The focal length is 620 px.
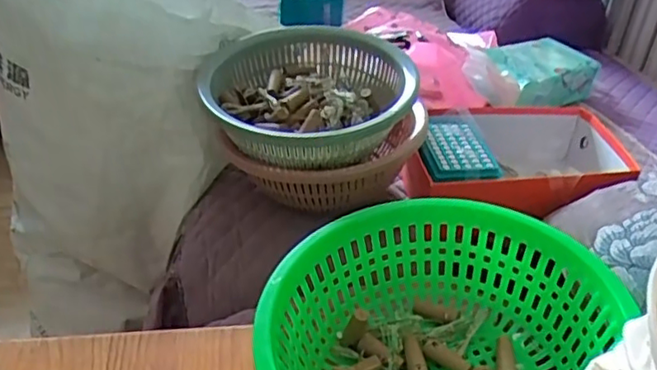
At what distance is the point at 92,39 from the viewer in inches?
28.99

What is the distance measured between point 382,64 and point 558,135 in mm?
302

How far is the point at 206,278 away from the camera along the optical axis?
80.4 cm

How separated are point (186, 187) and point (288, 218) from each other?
16.8 centimetres

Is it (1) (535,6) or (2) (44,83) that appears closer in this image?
(2) (44,83)

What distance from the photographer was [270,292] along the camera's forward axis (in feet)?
1.875

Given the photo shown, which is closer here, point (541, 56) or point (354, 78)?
point (354, 78)

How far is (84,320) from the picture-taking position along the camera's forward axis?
1030mm

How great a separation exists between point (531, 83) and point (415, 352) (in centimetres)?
61.7

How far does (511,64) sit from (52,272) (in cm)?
85.3

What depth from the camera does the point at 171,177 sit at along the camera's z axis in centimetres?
87.1

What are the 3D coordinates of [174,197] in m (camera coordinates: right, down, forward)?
(-0.224, 0.019, 0.893)

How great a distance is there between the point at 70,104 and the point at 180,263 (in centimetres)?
24.7

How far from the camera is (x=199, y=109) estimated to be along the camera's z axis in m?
0.804

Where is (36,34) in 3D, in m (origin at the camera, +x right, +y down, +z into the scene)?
(-0.368, -0.190, 0.776)

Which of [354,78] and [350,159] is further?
[354,78]

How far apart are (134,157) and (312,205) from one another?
26.2 centimetres

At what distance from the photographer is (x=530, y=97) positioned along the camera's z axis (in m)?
1.053

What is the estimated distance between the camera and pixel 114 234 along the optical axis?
0.921 metres

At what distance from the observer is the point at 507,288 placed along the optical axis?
65.1 centimetres

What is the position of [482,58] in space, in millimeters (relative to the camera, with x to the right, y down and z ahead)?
(263, -216, 1051)

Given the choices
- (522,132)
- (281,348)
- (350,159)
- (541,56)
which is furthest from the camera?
(541,56)

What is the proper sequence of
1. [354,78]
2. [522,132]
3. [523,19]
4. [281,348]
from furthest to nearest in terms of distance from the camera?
[523,19] → [522,132] → [354,78] → [281,348]
